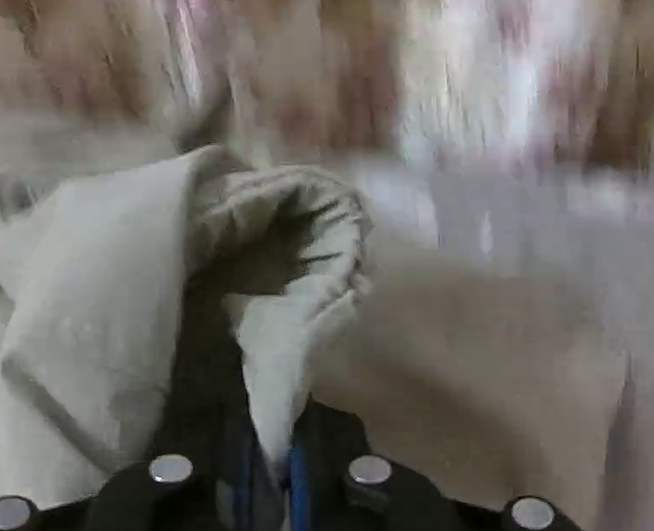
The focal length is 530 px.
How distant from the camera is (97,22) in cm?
40.3

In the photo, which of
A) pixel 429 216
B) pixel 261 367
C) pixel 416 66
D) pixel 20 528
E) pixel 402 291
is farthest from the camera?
pixel 416 66

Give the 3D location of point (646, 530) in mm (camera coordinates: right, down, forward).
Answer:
(146, 120, 183)

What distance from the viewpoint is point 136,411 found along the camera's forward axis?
10.2 cm

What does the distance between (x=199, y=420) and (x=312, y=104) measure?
37.6cm

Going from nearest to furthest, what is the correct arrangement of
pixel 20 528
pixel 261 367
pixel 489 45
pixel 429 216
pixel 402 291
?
pixel 20 528
pixel 261 367
pixel 402 291
pixel 429 216
pixel 489 45

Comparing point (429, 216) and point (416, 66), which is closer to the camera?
point (429, 216)

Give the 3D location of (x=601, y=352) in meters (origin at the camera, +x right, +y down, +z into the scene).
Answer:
(0.143, 0.047, 0.246)

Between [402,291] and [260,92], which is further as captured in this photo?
[260,92]

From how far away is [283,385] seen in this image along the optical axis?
99 mm

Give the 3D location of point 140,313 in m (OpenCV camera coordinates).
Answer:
(-0.039, 0.011, 0.106)

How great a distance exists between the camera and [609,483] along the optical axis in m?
0.201

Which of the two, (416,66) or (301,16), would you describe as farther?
(416,66)

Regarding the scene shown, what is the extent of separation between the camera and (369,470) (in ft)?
0.267

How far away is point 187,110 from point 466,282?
28.4cm

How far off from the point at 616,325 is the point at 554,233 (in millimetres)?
77

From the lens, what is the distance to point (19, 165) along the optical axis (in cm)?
28.7

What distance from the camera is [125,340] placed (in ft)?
0.342

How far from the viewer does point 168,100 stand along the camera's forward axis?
457 millimetres

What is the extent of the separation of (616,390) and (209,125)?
1.029 feet

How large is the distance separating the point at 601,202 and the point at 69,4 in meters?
0.457

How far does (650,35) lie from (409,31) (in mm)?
239

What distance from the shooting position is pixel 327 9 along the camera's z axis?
1.243 ft
